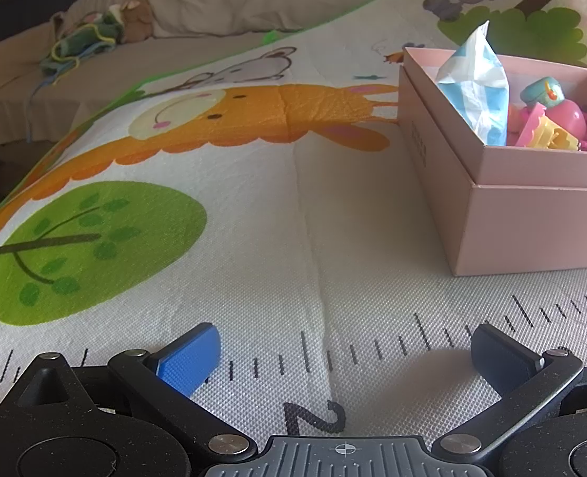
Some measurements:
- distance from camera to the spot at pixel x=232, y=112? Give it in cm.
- around 37.3cm
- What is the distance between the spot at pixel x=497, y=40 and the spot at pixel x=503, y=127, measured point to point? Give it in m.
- around 0.367m
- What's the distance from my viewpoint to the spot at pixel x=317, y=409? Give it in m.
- around 0.133m
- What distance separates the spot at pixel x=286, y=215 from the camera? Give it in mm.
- around 230mm
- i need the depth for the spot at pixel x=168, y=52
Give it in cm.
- around 112.6cm
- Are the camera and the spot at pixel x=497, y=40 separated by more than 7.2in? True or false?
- true
